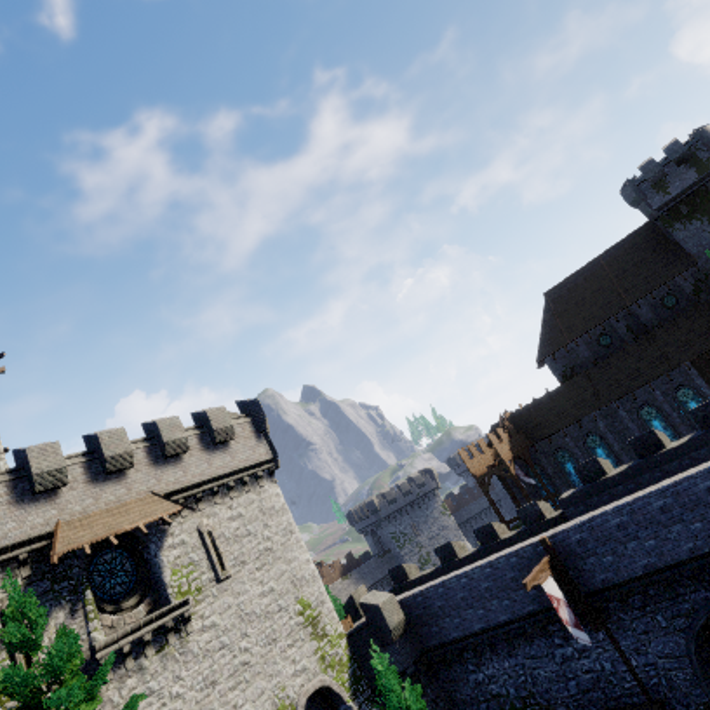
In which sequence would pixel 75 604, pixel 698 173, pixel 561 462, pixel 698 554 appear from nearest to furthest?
pixel 75 604, pixel 698 554, pixel 698 173, pixel 561 462

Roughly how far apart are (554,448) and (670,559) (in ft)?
92.1

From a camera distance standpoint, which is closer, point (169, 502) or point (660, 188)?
point (169, 502)

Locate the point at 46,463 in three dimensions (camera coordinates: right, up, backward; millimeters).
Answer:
(-12387, -4216, -22115)

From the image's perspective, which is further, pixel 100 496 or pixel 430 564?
pixel 430 564

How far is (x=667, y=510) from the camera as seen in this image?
23392mm

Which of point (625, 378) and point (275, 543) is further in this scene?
point (625, 378)

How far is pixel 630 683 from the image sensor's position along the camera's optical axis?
25.4 metres

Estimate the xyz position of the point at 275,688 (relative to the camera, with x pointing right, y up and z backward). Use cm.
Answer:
(-350, -1400, -2532)

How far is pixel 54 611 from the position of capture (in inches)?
818

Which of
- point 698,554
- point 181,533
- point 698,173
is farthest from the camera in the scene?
point 698,173

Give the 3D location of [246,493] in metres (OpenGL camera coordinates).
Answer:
(-5.71, -6.92, -29.34)

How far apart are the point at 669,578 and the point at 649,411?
83.0ft

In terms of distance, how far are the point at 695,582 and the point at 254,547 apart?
18655mm

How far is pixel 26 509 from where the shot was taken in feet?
70.0

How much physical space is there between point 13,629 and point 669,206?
50.4 m

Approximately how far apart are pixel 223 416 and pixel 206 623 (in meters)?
9.60

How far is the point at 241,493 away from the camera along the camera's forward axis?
2918cm

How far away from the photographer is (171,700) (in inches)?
872

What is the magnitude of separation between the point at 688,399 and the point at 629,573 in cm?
2553

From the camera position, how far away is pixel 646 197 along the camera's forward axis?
46.6 m

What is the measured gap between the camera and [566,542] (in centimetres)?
2583

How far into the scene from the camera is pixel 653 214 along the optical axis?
46.7 m
